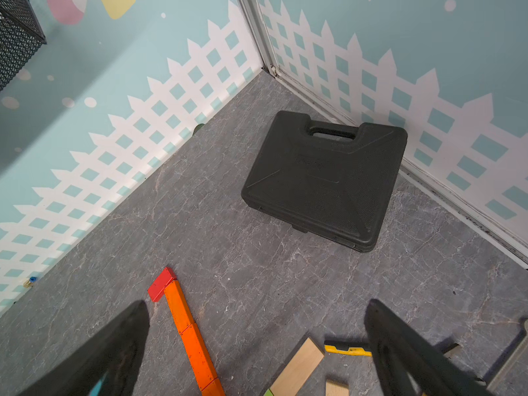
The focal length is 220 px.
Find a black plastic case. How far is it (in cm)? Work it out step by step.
Location: (320, 180)
Edge pixels: (259, 151), (391, 193)
Size in the image = sqrt((391 - 259)^2 + (193 - 151)^2) = 139 px
Physical size: about 23.3 cm
Distance = focal length * physical size / size in the image = 220 * 23.3 / 139 = 36.9 cm
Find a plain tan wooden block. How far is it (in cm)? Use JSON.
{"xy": [307, 358], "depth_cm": 32.4}
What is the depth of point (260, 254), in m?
0.424
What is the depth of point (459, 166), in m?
0.314
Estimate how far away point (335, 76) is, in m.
0.440
